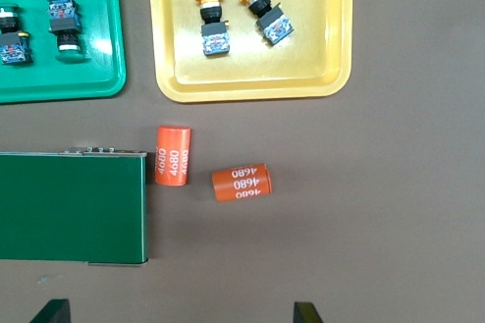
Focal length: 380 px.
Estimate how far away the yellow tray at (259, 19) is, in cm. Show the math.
Real size: about 26.7 cm
Edge pixels: (152, 19), (351, 19)
Size in the image = 351 - 152 = 199 px
Depth = focal length * real size / size in the image = 380 * 26.7 / 199 = 51.0 cm
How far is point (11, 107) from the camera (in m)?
0.56
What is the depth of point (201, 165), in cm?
56.9
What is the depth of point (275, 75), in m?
0.54
